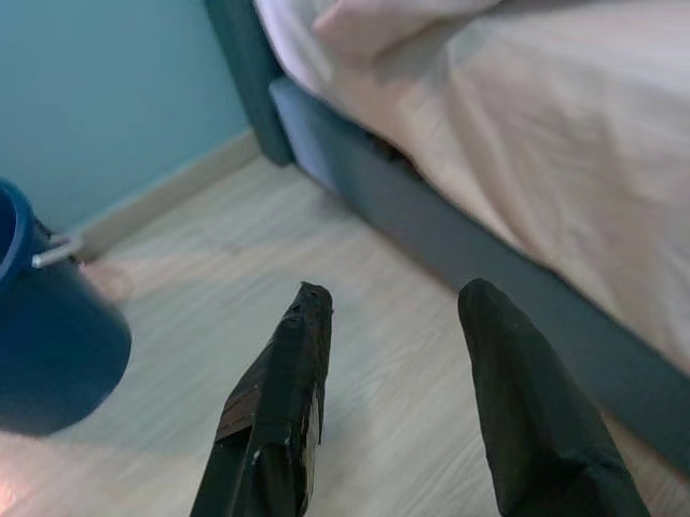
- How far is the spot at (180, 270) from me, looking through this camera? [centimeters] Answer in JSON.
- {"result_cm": 83.0}
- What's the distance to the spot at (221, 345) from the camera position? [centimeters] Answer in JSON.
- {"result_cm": 72.8}
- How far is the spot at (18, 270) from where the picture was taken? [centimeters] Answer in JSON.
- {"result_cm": 48.4}
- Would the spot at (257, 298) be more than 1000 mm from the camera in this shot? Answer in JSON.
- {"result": false}
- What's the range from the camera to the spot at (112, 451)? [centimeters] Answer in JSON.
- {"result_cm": 64.1}
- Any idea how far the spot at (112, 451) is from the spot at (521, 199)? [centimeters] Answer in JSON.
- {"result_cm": 65.3}
